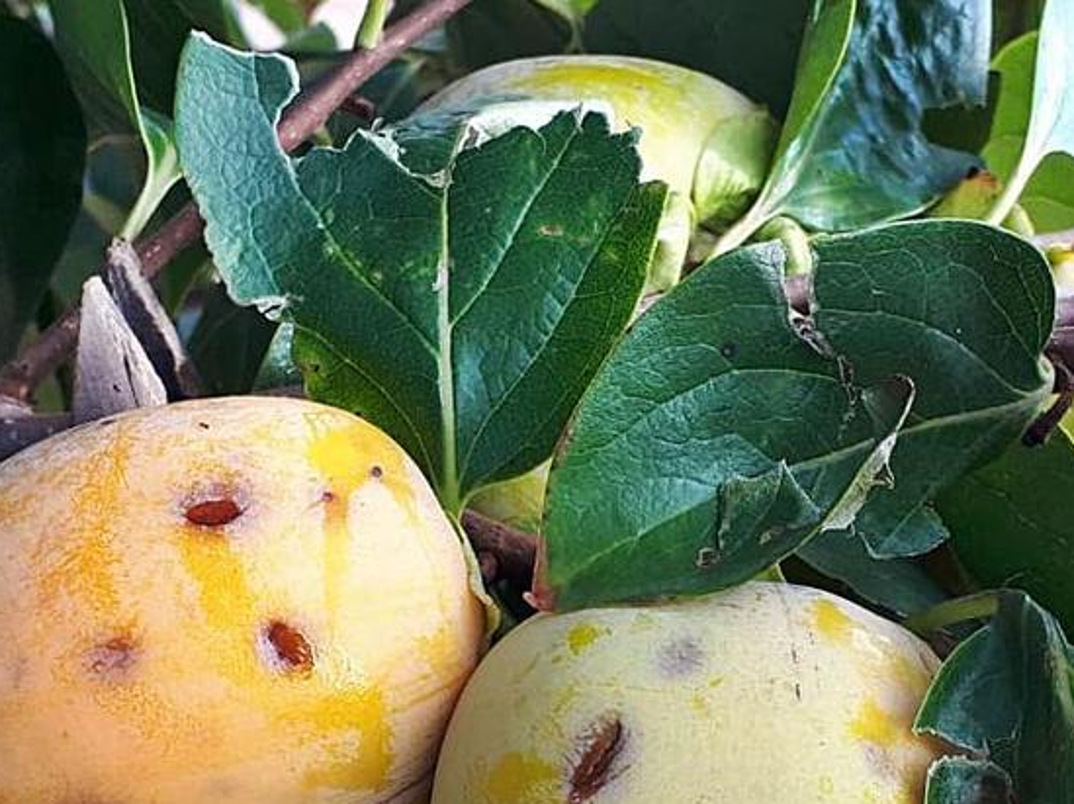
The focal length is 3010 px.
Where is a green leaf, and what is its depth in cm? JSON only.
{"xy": [427, 265], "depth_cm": 38.7}
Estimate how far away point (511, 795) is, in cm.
34.9
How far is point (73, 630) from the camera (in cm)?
34.8
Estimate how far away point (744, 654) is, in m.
0.355
